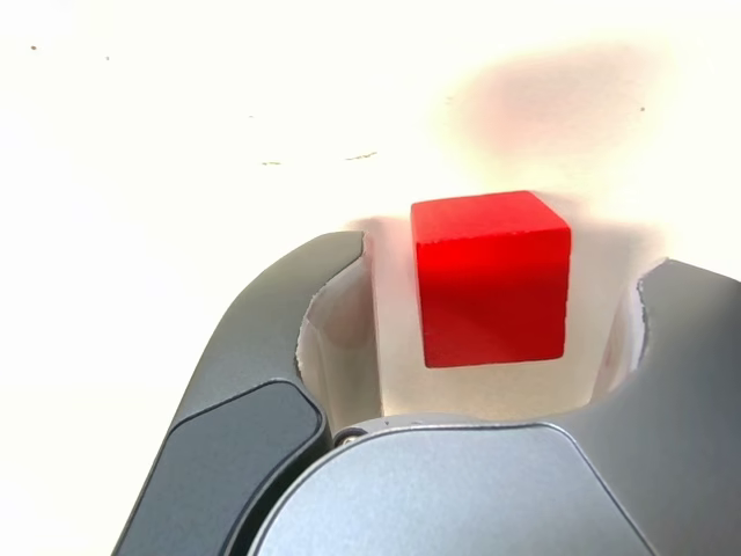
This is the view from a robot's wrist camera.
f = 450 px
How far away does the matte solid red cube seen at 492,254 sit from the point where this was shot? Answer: ~11.8 cm
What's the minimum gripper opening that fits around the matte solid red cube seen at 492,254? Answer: ~4.0 cm
